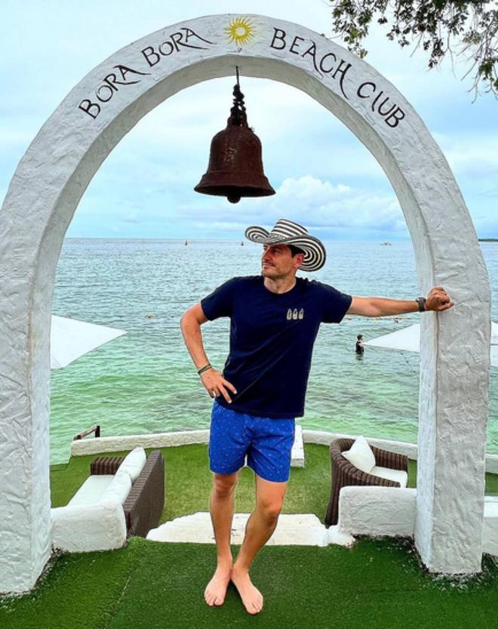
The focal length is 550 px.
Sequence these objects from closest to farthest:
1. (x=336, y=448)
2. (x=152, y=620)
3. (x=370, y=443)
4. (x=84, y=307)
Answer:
(x=152, y=620) < (x=336, y=448) < (x=370, y=443) < (x=84, y=307)

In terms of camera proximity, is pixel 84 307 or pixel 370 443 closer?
pixel 370 443

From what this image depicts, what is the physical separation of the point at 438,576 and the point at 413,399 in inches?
676

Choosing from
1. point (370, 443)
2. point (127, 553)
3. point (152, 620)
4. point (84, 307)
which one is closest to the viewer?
point (152, 620)

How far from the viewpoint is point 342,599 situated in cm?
370

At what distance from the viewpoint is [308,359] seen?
3455 millimetres

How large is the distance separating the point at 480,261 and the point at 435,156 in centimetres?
77

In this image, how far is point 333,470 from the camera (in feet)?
22.6

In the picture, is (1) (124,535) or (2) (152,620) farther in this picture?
(1) (124,535)

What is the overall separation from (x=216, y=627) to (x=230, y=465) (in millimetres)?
997

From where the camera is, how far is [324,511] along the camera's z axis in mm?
7988

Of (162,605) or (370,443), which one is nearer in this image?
(162,605)

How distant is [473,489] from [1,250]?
3621mm

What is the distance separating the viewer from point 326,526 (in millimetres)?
7215

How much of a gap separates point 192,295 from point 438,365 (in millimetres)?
52232

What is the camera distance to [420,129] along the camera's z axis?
3719mm

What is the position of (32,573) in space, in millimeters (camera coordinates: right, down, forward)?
(-1485, 1772, 3799)

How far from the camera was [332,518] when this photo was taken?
7.05m

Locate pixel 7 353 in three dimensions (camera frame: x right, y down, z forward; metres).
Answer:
(-1.59, 0.25, 3.66)

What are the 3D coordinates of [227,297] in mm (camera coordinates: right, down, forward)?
(-134, -108, 3451)

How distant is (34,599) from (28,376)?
1495 millimetres

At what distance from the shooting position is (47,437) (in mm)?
4055

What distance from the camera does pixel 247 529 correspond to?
3.58 m
